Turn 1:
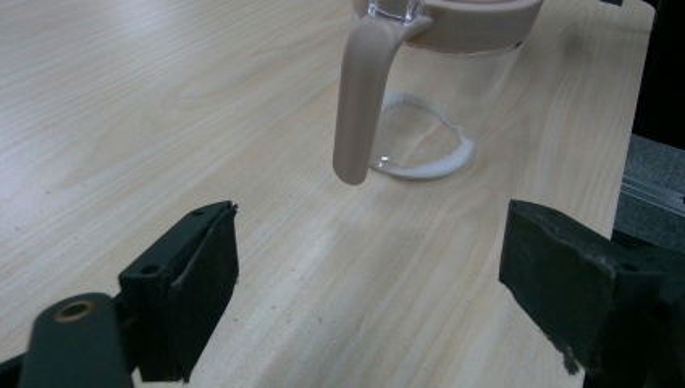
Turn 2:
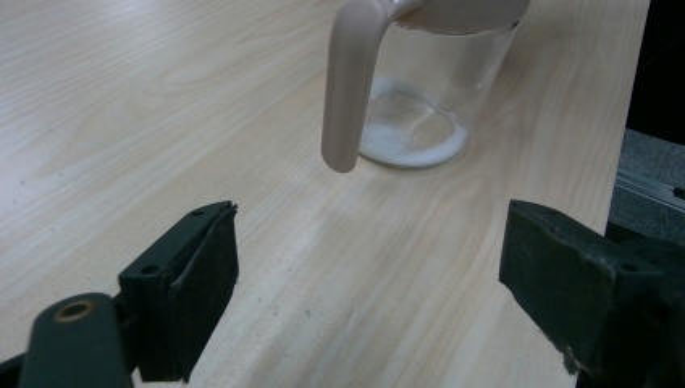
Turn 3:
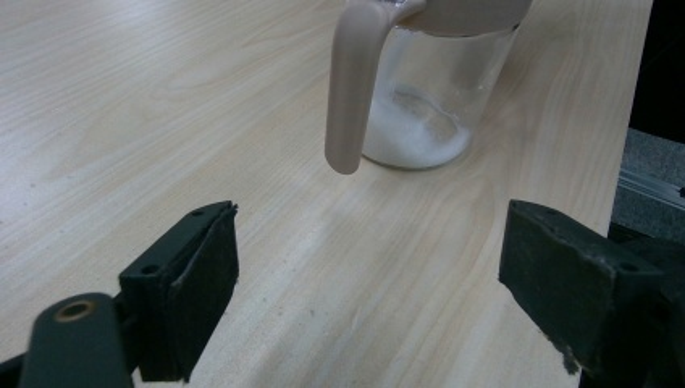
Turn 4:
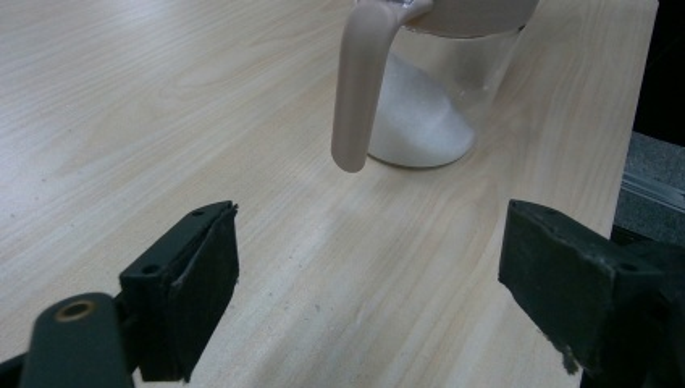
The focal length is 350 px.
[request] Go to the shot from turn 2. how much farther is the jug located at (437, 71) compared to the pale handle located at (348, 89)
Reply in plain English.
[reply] The jug located at (437, 71) is 3.4 centimetres farther back.
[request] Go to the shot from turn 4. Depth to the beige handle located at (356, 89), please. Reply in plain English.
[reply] Roughly 12.8 centimetres from the viewpoint.
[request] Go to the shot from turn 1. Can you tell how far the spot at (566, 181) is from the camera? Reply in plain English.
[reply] It's about 20.1 centimetres away.
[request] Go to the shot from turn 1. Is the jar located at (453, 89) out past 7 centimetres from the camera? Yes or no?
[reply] Yes.
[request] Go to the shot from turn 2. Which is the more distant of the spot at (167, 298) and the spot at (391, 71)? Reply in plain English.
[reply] The spot at (391, 71) is further away.
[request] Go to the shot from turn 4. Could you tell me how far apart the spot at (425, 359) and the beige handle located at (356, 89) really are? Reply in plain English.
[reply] Around 10.3 centimetres.
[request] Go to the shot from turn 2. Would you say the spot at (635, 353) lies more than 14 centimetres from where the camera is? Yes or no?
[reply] No.
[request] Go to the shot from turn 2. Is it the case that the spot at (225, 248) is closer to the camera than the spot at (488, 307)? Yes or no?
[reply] Yes.
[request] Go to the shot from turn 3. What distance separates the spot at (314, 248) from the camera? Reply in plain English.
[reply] Roughly 15.8 centimetres.
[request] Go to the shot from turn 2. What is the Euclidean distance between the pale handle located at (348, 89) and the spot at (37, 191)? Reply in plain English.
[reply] About 15.4 centimetres apart.
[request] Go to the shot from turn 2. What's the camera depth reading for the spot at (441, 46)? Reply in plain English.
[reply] Maybe 14.3 centimetres.
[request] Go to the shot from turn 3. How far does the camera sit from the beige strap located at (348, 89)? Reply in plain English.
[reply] Estimated at 12.6 centimetres.
